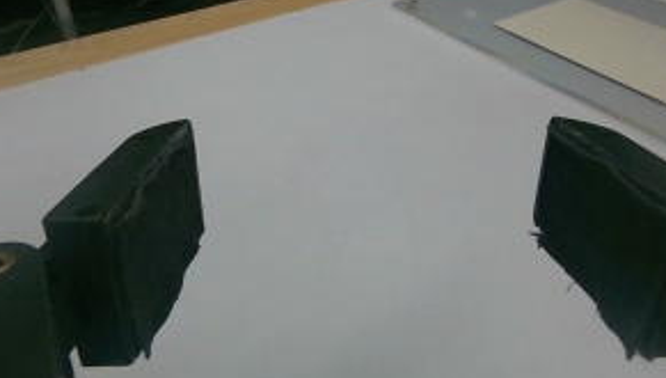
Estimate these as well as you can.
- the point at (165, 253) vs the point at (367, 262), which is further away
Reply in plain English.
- the point at (367, 262)
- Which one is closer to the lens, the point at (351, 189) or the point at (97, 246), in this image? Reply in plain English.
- The point at (97, 246) is nearer.
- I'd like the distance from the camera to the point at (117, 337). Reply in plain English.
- 2.9 inches from the camera.
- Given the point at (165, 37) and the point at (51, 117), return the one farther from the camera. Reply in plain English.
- My answer is the point at (165, 37).
